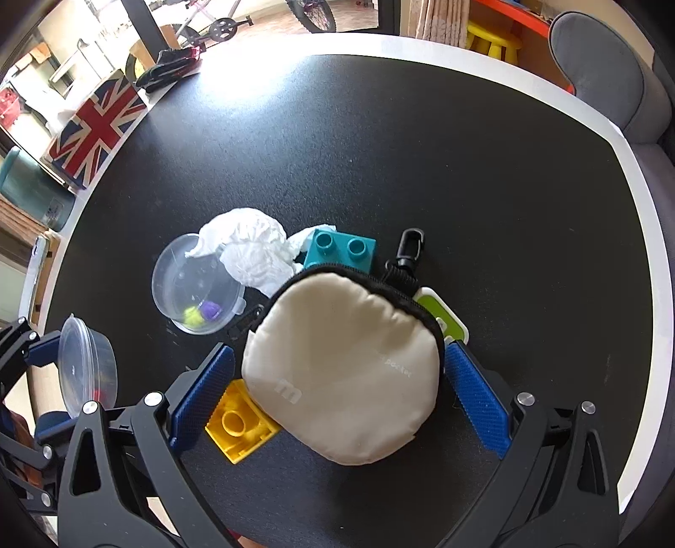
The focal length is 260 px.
Tell me the distance from the viewpoint to the yellow brick @ (x=241, y=422).
approximately 99 millimetres
how far away is pixel (x=224, y=154) from the camera in this shot
approximately 182 millimetres
For the teal brick @ (x=342, y=250) and the black counter @ (x=422, y=147), which is farther from the camera?
the black counter
Find the depth of the crumpled white tissue @ (x=250, y=248).
approximately 117 millimetres
From where the camera is, is pixel (x=120, y=289) the more distant one compared to the cream zip pouch @ (x=342, y=371)?
yep
In this picture, how far from the camera is pixel (x=497, y=258)?
approximately 131 millimetres
Pixel (x=205, y=144) — depth?
approximately 192 millimetres
